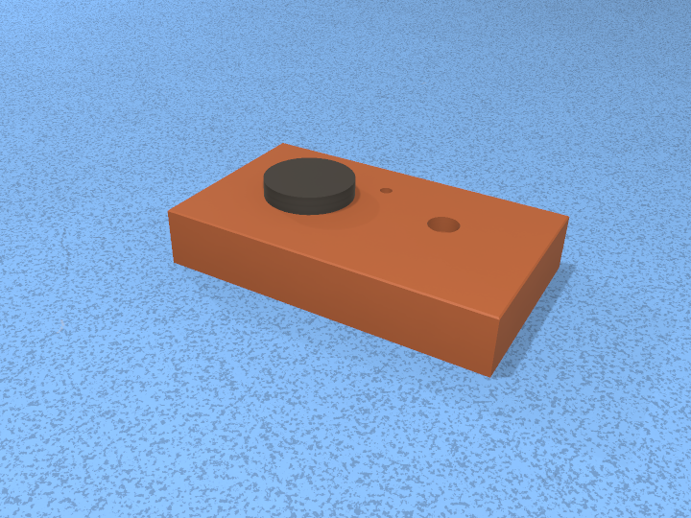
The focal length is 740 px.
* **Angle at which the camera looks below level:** 32°
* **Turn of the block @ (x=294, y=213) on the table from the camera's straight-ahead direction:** 61°
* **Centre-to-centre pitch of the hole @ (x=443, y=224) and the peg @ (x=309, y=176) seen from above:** 2.0 inches
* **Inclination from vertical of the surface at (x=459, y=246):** 90°
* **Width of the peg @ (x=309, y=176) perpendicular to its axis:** 1.3 inches
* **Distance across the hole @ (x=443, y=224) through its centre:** 0.4 inches
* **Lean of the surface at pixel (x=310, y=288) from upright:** 0°
